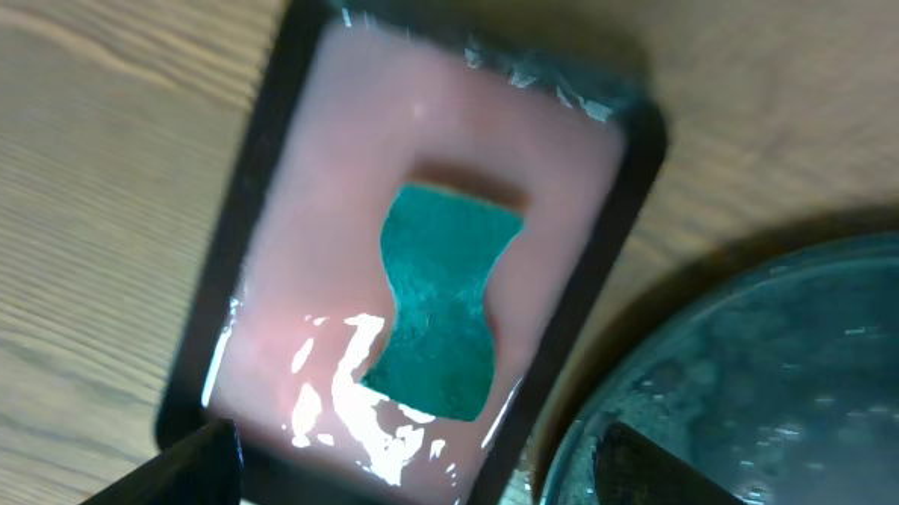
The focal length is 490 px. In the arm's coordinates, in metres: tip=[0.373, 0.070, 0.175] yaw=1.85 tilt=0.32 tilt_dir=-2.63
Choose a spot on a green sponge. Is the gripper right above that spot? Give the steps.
Green sponge: at (450, 232)
Spot straight below the gripper: (441, 295)
Offset right in the image ≈ 0.004 m
Offset up in the image ≈ 0.032 m
Image right, in the arm's axes = (cos(yaw), sin(yaw)) = (cos(1.85), sin(1.85)) = (-0.276, 0.961)
Image up, in the arm's axes = (-sin(yaw), cos(yaw)) = (-0.961, -0.276)
Move = offset right × image right + offset up × image up = 0.004 × (-0.276, 0.961) + 0.032 × (-0.961, -0.276) = (-0.032, -0.005) m
Target = tip + move = (0.373, 0.070) + (-0.032, -0.005) = (0.341, 0.065) m
Length of the move = √((-0.032)² + (-0.005)²) = 0.032 m
Lined up (within 0.02 m)? 0.032 ≥ 0.02, so no
